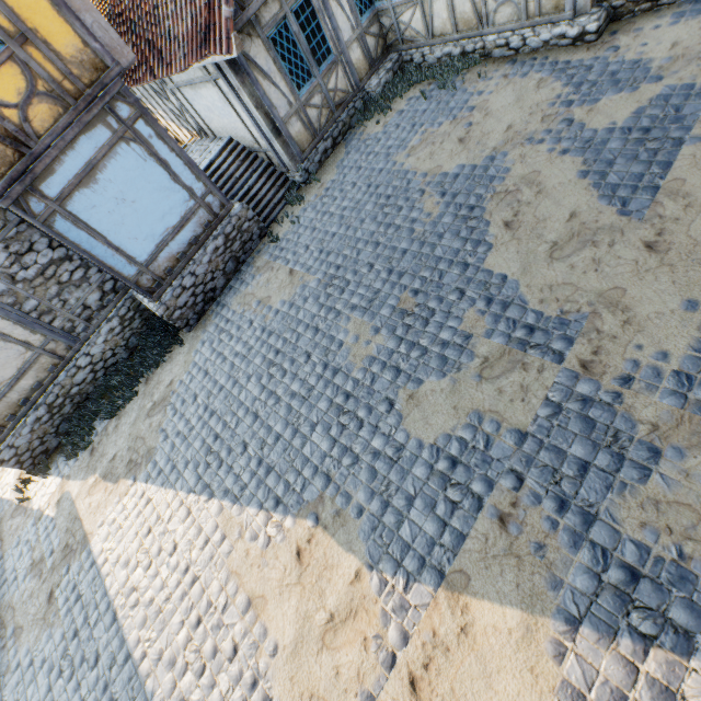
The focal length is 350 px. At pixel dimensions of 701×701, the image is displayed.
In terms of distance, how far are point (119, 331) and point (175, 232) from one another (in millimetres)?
3189

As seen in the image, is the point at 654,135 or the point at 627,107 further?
the point at 627,107

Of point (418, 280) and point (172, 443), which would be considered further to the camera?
point (172, 443)

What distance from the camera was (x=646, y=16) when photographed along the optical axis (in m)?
6.81

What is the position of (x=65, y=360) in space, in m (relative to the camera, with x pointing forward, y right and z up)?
(8.58, -6.98, -0.25)

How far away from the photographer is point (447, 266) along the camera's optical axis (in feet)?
20.3

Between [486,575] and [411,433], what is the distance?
1.88m

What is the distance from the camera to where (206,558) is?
18.6ft

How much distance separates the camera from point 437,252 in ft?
21.1

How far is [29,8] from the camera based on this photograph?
17.6 ft

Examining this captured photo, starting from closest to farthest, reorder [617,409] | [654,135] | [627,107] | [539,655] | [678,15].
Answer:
[539,655] → [617,409] → [654,135] → [627,107] → [678,15]

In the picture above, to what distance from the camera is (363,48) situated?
30.6 feet

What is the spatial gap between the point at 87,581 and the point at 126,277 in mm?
5954

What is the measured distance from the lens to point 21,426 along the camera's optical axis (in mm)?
8336

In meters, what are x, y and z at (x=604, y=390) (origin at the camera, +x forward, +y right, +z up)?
(4.29, 3.11, -0.49)

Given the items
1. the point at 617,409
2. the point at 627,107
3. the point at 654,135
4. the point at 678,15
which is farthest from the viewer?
the point at 678,15

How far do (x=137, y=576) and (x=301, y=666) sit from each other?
354 cm

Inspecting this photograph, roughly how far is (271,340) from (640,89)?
8074mm

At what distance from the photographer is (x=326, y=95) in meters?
9.09

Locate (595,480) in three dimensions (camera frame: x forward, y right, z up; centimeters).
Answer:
(394, 275, -146)

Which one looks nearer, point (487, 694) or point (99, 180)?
point (487, 694)

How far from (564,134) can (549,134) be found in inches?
10.5

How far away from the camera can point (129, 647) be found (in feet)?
18.1
